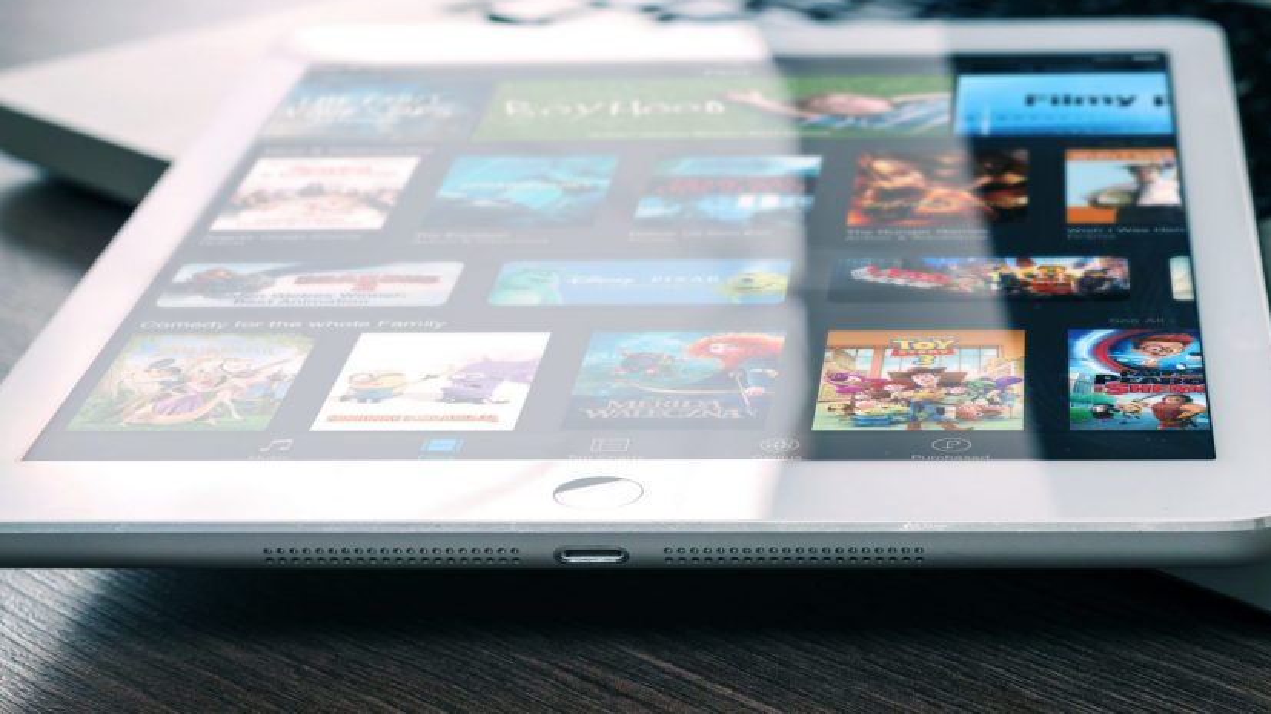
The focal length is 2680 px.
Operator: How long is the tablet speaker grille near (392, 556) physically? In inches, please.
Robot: 1.0 inches.
